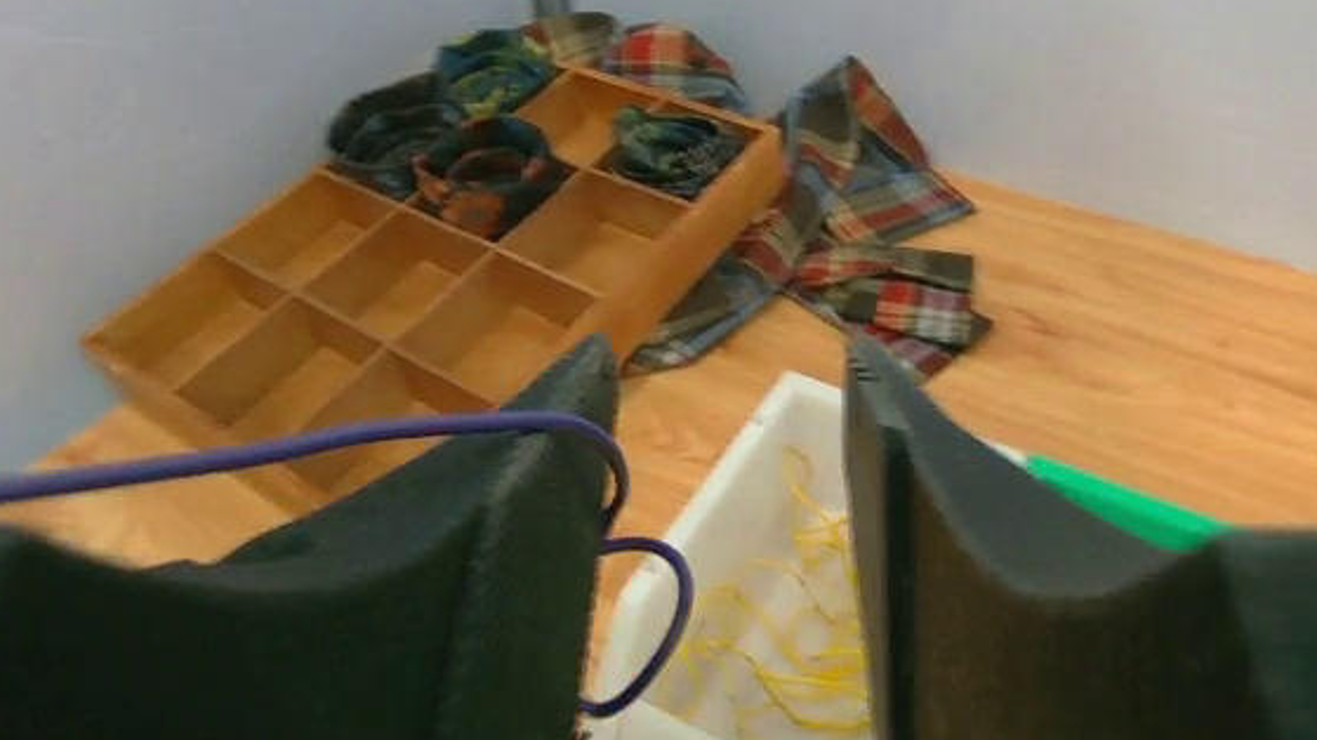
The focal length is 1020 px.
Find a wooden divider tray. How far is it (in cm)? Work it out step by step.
Position in the image: (347, 314)
Opposite edges: (131, 400), (775, 138)
Apparent size = √((775 - 131)² + (400 - 138)²) = 695 px
Physical size ≈ 39.8 cm
Depth = focal length × physical size / apparent size = 1020 × 39.8 / 695 = 58.4 cm
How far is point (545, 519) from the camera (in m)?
0.098
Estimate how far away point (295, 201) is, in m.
0.659
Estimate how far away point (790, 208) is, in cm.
67.7
